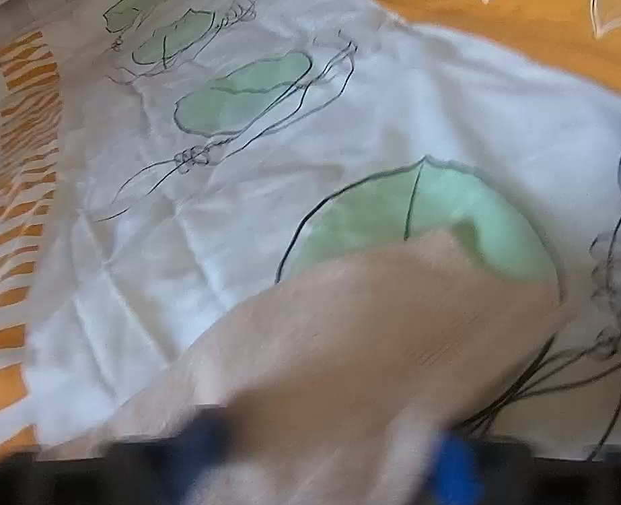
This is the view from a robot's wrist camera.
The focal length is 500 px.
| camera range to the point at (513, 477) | 7.3 centimetres |
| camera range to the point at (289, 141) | 27.6 centimetres |
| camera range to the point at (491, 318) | 14.7 centimetres |
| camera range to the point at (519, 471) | 7.4 centimetres |
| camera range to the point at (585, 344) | 13.3 centimetres |
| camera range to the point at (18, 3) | 77.9 centimetres |
